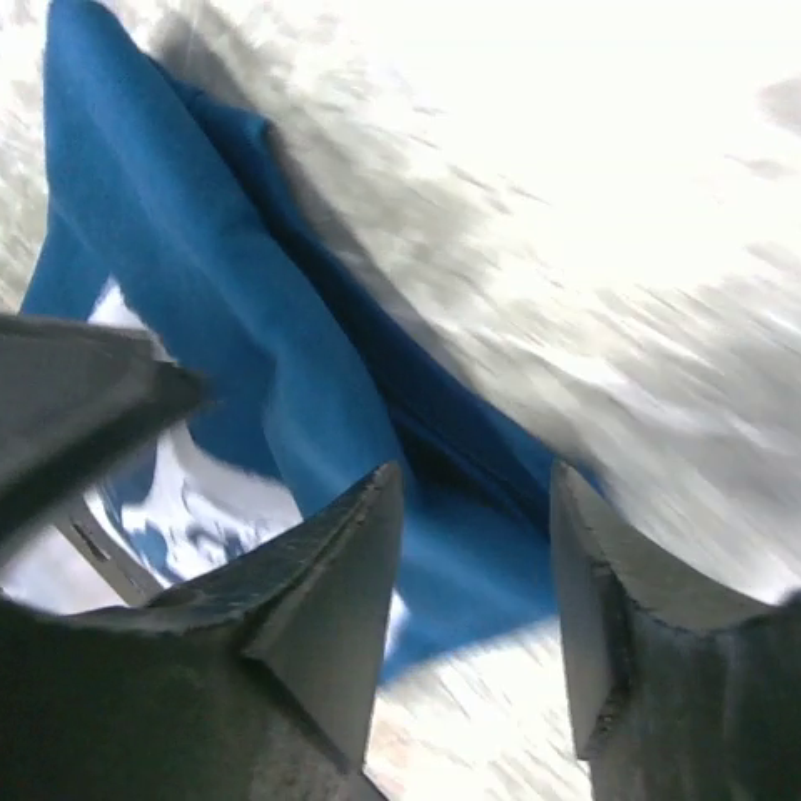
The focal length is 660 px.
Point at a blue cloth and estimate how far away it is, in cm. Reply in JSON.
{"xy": [174, 209], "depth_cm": 16.8}
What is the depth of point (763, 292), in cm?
13.7
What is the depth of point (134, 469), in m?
0.25
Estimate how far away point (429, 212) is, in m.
0.17
